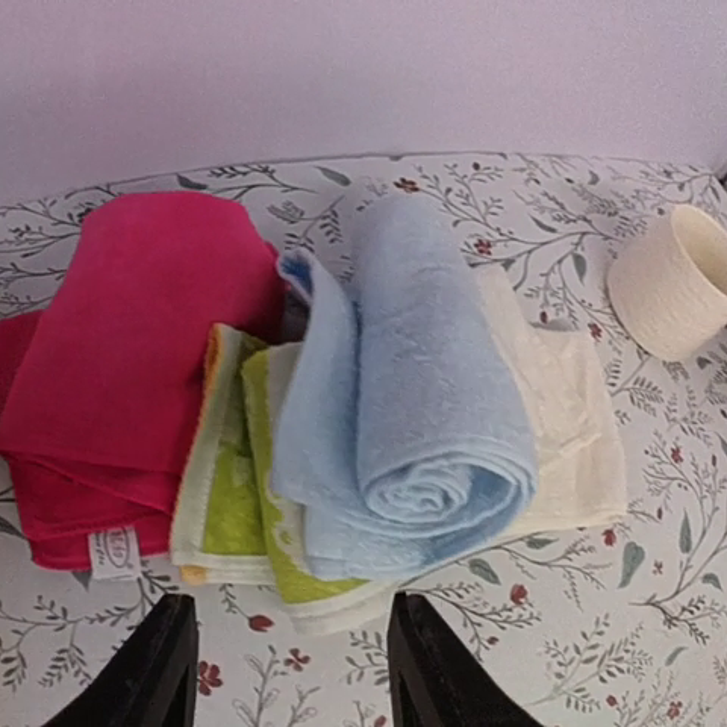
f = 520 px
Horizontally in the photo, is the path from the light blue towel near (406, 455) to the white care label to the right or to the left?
Left
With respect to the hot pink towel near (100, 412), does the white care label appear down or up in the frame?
Down
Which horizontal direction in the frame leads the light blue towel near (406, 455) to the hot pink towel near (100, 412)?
Left
